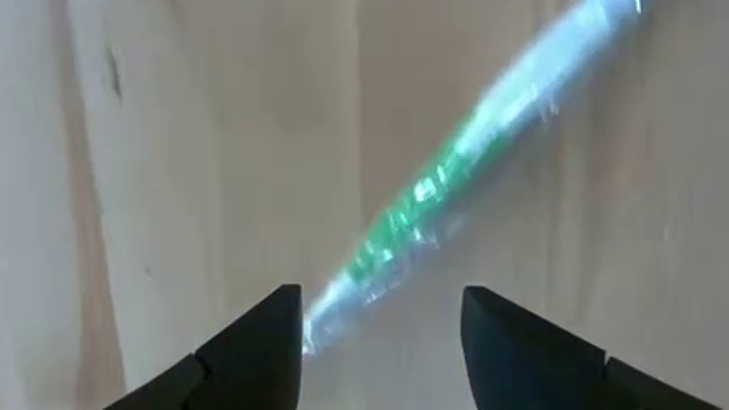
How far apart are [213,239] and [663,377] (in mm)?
144

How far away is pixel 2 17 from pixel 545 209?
0.572ft

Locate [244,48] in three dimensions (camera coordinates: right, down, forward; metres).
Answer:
(-0.035, -0.045, 0.156)

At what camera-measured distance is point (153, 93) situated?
162 mm

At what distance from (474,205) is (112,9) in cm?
12.2

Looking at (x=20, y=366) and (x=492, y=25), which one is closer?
(x=492, y=25)

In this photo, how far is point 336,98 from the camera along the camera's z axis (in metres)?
0.156

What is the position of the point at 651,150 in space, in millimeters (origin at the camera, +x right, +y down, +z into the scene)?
(77, -15, 148)

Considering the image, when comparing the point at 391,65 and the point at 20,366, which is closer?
the point at 391,65

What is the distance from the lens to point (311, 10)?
0.151 metres

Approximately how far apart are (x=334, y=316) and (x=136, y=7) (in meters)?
0.111

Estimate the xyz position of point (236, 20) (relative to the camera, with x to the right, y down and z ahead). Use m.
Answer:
(-0.037, -0.053, 0.154)

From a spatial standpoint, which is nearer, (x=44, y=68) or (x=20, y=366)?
(x=44, y=68)

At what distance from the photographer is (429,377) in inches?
6.77

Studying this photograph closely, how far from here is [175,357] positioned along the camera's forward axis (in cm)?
18.3

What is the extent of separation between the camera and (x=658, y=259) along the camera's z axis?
0.507 ft

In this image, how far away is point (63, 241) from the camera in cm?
17.8

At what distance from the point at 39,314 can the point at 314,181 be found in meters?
0.115

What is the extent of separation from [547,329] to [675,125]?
90 mm

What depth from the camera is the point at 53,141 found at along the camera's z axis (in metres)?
0.170

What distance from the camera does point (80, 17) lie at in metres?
0.160
